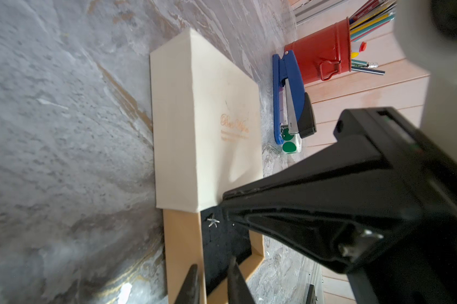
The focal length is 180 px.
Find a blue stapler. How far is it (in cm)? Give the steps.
Location: (301, 127)
Endpoints: (277, 54), (296, 136)
Apparent span = √((296 − 277)² + (136 − 54)²) = 84 px
Physical span ≈ 14.7 cm
Distance = focal length × physical span ÷ apparent span = 180 × 14.7 ÷ 84 = 31.5 cm
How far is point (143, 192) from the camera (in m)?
0.11
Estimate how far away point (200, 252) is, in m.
0.10
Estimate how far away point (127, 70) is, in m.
0.10
